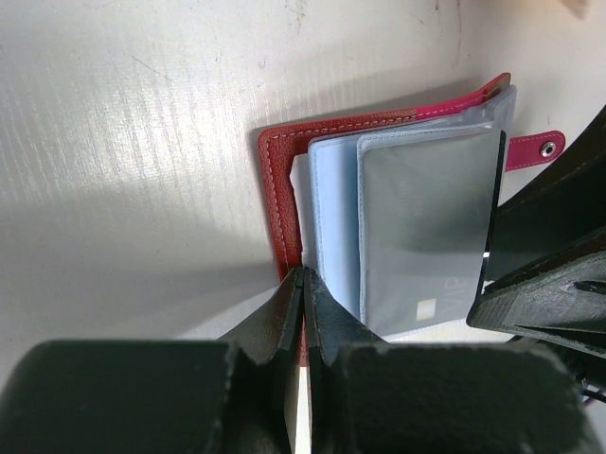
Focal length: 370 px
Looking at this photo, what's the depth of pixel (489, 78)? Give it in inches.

That's 7.8 inches.

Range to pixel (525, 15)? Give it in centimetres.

I'd estimate 20.6 centimetres.

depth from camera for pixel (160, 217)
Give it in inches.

Somewhere near 4.6 inches.

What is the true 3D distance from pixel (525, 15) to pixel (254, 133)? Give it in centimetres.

My estimate is 18.3 centimetres.

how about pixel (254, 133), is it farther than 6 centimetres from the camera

yes

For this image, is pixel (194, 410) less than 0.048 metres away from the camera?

yes

